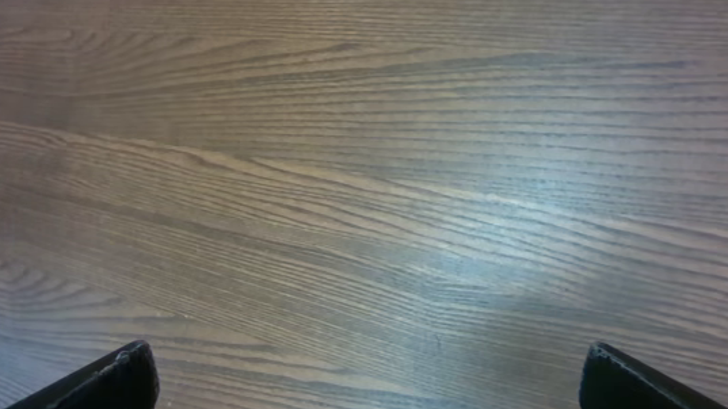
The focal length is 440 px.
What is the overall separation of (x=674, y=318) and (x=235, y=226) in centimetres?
36.3

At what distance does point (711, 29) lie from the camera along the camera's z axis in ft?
1.036

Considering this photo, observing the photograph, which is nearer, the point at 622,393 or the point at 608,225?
the point at 622,393

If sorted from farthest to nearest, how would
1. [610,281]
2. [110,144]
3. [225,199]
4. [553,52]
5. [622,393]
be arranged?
[110,144] > [225,199] > [553,52] > [610,281] > [622,393]

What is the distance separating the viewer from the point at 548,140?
341 millimetres

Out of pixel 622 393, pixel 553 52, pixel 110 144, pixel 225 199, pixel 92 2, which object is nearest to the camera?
pixel 622 393

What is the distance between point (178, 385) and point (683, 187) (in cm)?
45.7

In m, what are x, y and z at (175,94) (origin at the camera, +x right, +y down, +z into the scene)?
(-0.200, -0.117, 0.465)

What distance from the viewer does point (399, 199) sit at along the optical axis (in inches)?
14.66

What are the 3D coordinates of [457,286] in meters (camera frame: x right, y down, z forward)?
(0.074, 0.065, 0.348)

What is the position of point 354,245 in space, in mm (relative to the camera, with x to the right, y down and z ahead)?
(-8, 36, 380)

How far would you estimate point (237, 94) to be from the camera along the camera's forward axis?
440 mm

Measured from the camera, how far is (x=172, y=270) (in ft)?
1.433

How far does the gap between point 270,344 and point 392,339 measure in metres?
0.113

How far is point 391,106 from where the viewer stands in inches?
15.21

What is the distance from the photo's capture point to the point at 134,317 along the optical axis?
1.455 feet

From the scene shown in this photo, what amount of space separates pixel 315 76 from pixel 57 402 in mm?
380

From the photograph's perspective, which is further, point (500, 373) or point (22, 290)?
point (22, 290)

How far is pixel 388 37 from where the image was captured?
0.396m

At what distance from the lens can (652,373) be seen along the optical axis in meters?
0.076

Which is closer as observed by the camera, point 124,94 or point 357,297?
point 357,297

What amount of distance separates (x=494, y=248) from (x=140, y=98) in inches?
15.86

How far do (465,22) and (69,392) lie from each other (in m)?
0.382
